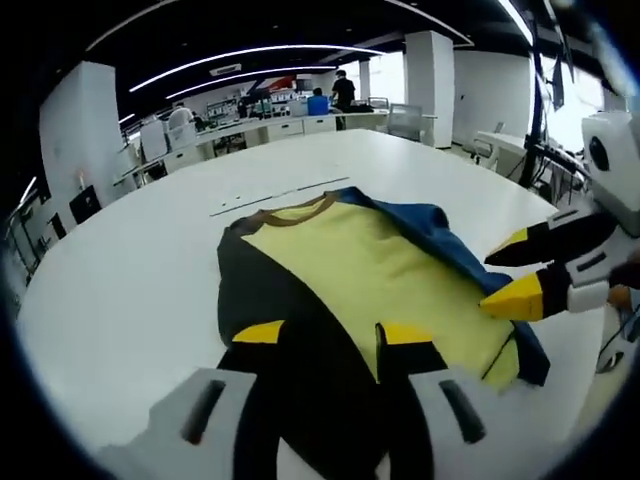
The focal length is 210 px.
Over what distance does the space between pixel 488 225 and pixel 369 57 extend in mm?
6790

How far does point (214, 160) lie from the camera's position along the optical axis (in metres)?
0.739

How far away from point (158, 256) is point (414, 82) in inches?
192.70

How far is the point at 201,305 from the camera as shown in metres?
0.187

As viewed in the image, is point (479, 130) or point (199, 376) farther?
point (479, 130)

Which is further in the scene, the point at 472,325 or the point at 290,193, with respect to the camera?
the point at 290,193

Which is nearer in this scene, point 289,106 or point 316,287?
point 316,287

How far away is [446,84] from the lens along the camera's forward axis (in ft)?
9.755

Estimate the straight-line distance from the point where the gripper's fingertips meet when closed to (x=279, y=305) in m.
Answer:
0.053

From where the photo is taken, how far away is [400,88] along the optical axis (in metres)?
4.123

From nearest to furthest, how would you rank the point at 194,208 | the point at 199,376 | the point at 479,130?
1. the point at 199,376
2. the point at 194,208
3. the point at 479,130

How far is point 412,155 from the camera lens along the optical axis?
57.4cm

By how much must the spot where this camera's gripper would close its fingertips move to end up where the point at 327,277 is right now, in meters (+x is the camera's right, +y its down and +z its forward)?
(0.000, -0.008, 0.086)

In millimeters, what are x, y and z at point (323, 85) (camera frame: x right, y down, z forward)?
(-201, -4907, 5639)

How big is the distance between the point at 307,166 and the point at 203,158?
205.3cm

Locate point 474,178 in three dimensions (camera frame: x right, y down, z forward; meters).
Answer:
(0.366, -0.144, 0.428)

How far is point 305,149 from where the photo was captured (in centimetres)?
68.0

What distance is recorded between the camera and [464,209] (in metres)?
0.307

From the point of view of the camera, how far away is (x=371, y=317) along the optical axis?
16.8cm

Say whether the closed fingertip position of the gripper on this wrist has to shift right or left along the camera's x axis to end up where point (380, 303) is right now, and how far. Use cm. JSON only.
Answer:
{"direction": "right", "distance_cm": 4.8}

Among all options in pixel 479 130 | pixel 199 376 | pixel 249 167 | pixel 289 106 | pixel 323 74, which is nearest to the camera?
pixel 199 376

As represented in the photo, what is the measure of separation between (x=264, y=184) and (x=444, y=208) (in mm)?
365

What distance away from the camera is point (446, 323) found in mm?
152

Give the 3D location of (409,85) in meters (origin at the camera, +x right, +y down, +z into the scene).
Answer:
(1.714, -3.224, 3.451)

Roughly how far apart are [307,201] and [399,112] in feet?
9.154

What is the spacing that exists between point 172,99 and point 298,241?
288.43 inches

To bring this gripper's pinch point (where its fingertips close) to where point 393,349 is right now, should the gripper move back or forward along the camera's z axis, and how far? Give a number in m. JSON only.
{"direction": "back", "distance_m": 0.041}
